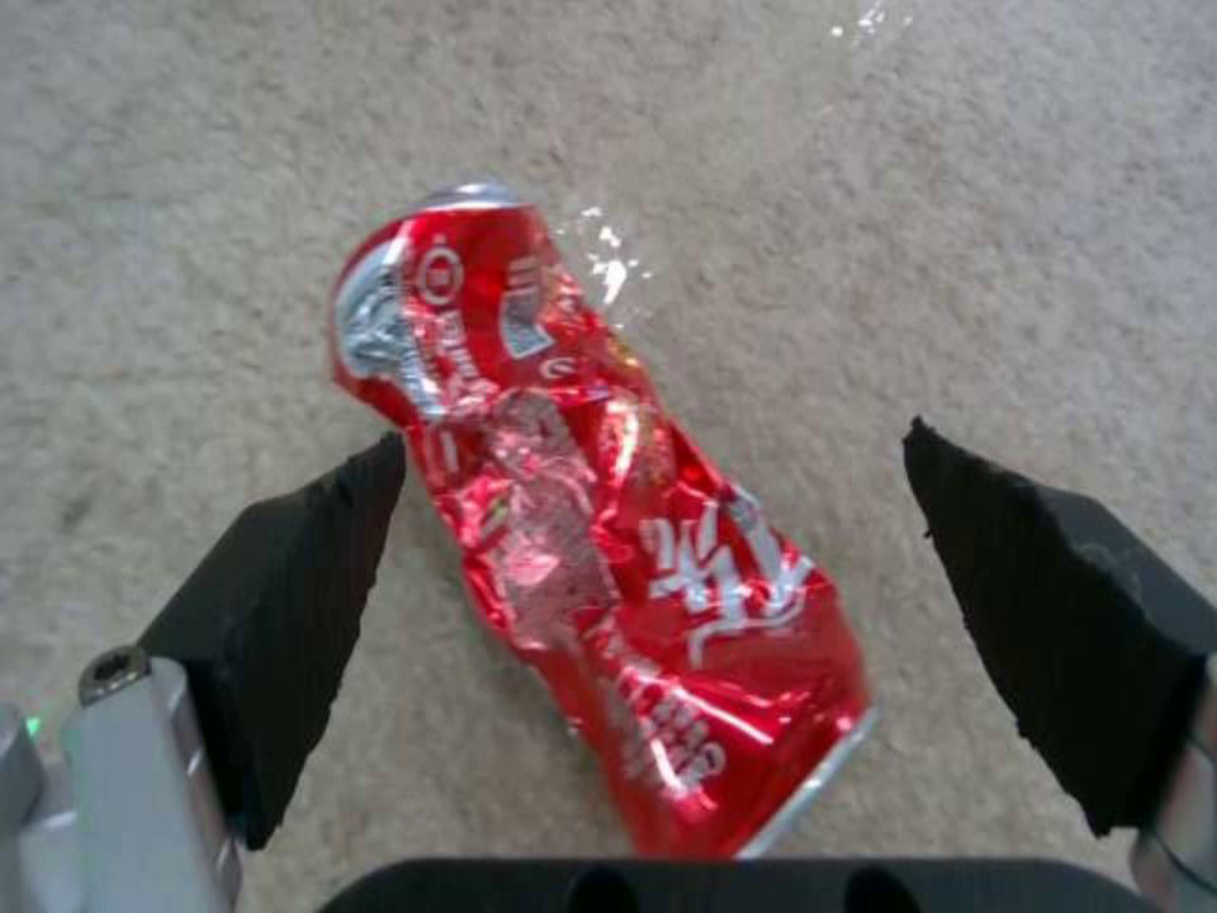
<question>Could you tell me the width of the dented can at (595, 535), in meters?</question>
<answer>~0.061 meters</answer>
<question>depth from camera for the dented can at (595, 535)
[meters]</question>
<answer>~0.134 meters</answer>
